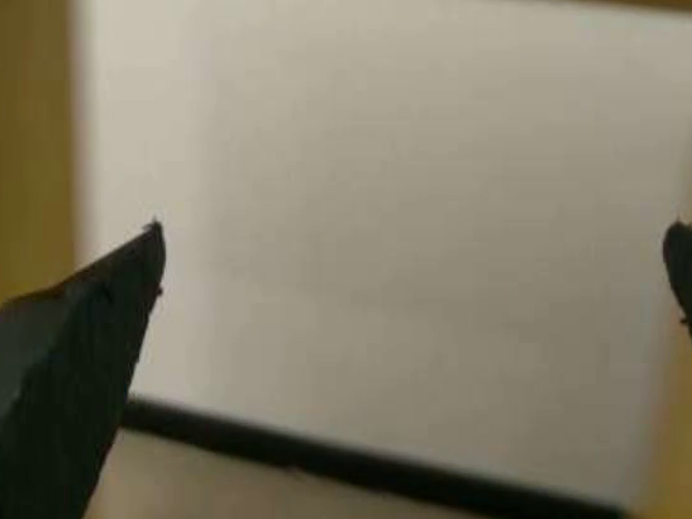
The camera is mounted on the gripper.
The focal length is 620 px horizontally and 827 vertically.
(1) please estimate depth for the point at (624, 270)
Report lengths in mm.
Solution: 796
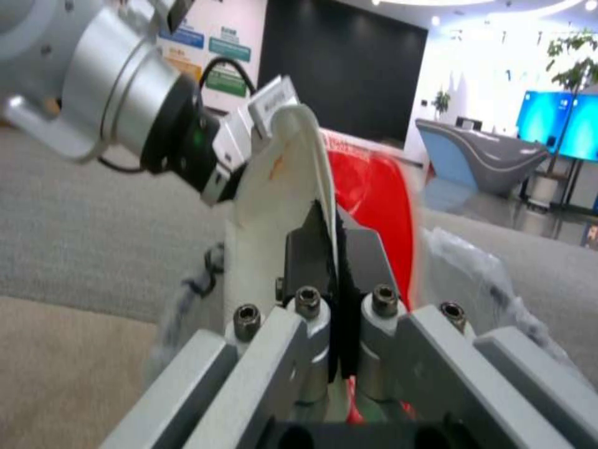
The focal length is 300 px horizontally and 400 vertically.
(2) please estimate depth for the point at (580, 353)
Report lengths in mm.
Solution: 989
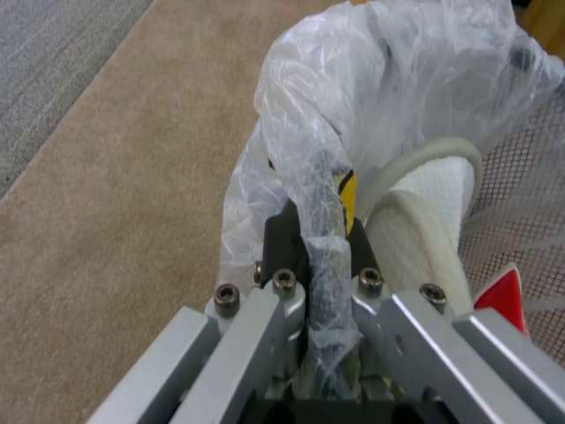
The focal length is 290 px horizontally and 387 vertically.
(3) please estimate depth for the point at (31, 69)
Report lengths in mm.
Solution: 550
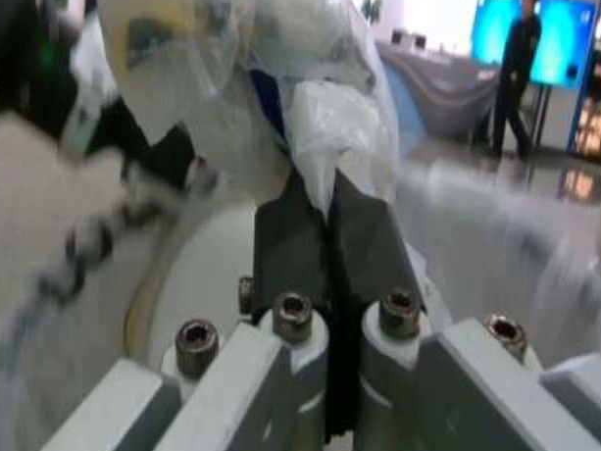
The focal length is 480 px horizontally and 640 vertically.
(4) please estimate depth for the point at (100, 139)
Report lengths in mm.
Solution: 205
